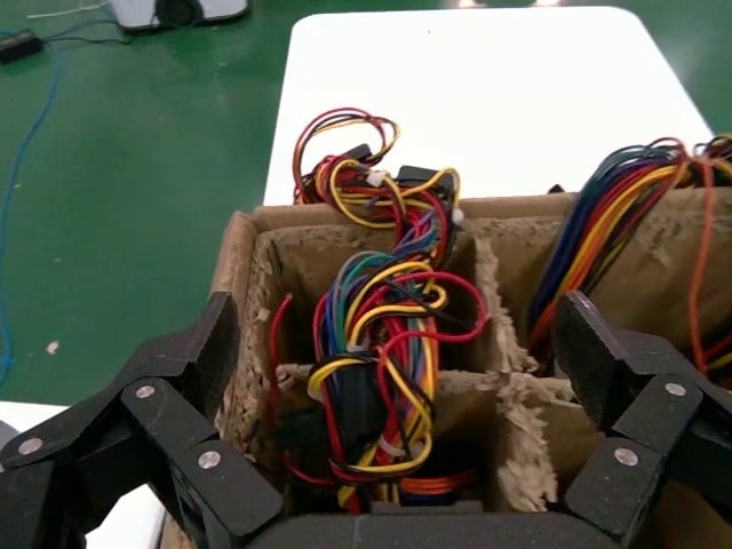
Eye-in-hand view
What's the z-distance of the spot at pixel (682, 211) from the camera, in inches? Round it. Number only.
9
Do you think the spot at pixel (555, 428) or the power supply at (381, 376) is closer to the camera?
power supply at (381, 376)
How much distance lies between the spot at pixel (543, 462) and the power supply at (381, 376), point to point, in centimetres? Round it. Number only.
7
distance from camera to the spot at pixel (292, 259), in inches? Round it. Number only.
9
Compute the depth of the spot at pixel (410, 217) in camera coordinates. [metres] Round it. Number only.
0.20
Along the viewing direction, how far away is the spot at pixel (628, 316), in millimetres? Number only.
273
